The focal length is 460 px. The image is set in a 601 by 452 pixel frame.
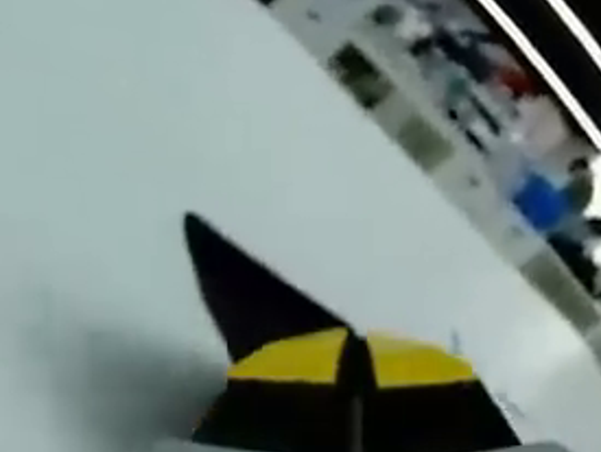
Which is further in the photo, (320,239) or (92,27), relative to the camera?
(320,239)

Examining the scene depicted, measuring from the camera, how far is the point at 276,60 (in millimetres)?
684

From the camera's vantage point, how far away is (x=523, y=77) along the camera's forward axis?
5401mm

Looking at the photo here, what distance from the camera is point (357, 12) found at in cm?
202.7

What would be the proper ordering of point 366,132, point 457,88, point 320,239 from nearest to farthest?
point 320,239
point 366,132
point 457,88

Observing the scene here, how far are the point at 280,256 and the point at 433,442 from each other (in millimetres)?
264

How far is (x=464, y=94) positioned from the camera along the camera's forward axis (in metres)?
5.312

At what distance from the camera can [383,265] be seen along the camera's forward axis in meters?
0.459

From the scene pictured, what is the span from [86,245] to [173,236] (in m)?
0.062

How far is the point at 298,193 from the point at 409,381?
1.110 ft

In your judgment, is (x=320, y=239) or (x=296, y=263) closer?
(x=296, y=263)

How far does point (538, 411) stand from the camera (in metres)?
0.488

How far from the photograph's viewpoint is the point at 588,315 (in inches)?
93.64

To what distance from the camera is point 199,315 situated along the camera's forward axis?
23.4 cm

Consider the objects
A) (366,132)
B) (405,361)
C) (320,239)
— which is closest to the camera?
(405,361)

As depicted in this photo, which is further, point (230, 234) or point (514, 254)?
point (514, 254)

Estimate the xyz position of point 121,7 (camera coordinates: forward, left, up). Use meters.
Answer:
(0.382, 0.176, 0.197)

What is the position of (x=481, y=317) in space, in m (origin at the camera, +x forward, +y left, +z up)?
(0.582, -0.237, -0.130)

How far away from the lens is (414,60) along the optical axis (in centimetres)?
542.7

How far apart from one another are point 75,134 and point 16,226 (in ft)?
0.277

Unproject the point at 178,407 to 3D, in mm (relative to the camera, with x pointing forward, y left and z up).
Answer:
(184, 53, -79)

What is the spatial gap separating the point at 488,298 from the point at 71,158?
0.620 m

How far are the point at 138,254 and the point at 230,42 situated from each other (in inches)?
16.64
